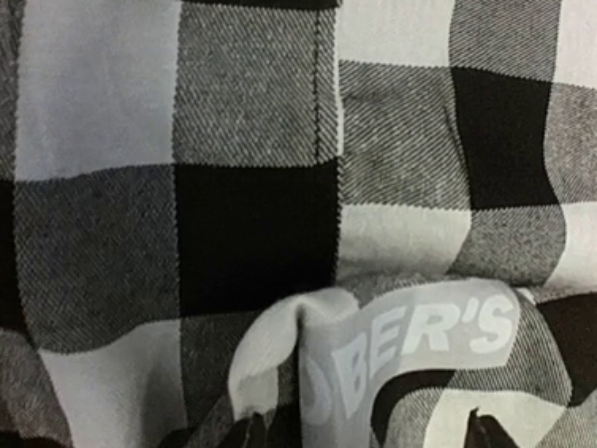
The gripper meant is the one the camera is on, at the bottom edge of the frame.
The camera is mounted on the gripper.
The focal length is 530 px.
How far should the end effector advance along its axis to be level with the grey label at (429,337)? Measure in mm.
approximately 34 millimetres

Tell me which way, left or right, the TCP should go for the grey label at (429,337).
right

